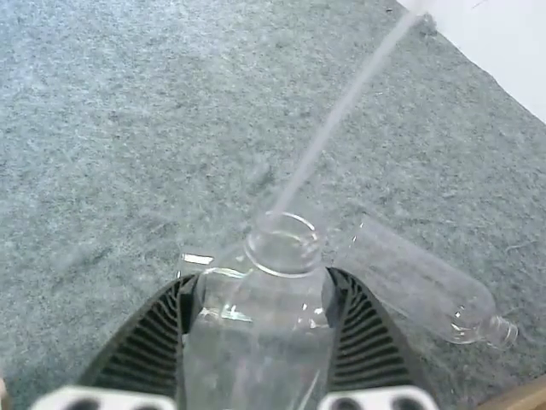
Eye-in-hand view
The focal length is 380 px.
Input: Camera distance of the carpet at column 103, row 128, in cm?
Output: I'd estimate 27.3 cm.
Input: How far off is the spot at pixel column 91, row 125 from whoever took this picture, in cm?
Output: Roughly 27.2 cm from the viewpoint.
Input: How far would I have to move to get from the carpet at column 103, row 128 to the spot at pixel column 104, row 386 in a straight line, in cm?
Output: The distance is about 23.2 cm.
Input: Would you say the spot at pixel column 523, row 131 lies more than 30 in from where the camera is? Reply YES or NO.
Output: NO
